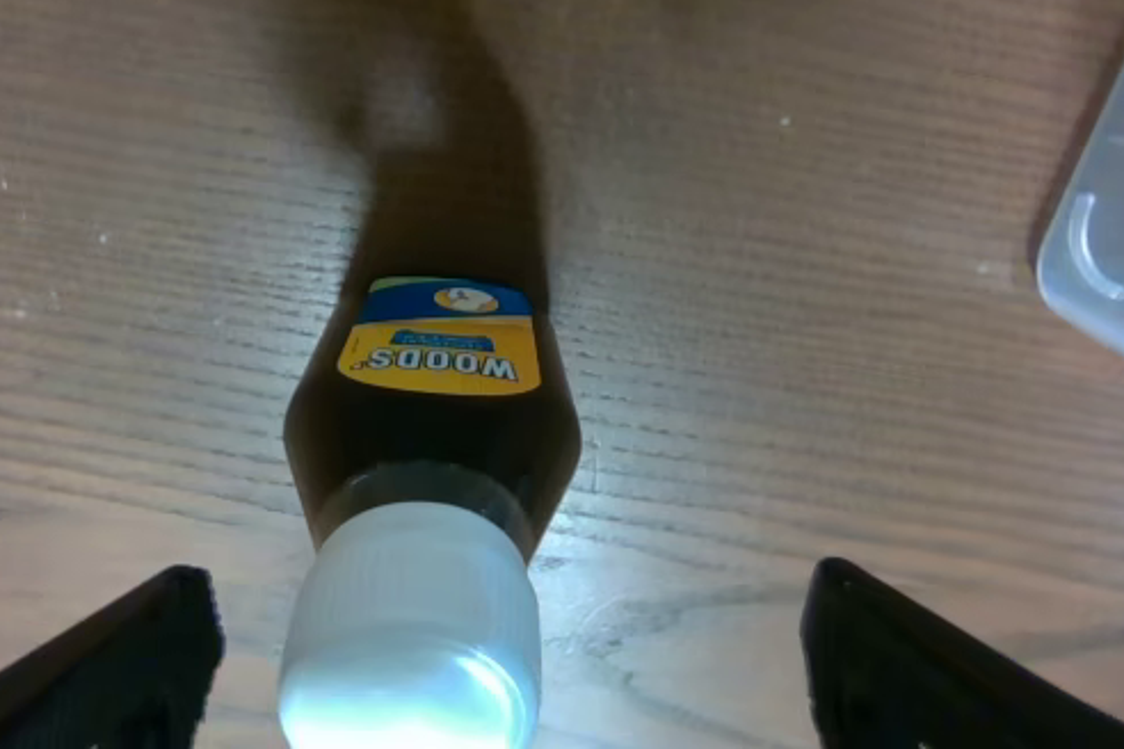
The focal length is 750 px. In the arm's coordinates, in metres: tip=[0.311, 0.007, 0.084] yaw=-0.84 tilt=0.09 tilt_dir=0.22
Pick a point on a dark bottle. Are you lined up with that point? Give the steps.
Dark bottle: pixel (432, 419)
Going straight down, the gripper lands at: (484, 601)
Offset right in the image ≈ -0.008 m
Offset up in the image ≈ 0.014 m
Image right, in the arm's axes = (cos(yaw), sin(yaw)) = (cos(-0.84), sin(-0.84)) = (0.667, -0.745)
Image up, in the arm's axes = (-sin(yaw), cos(yaw)) = (0.745, 0.667)
Move = offset right × image right + offset up × image up = -0.008 × (0.667, -0.745) + 0.014 × (0.745, 0.667) = (0.005, 0.015) m
New position = tip + move = (0.311, 0.007) + (0.005, 0.015) = (0.316, 0.022) m
Distance to move = √(0.005² + 0.015²) = 0.016 m
Lined up (within 0.02 m)? 0.016 < 0.02, so yes
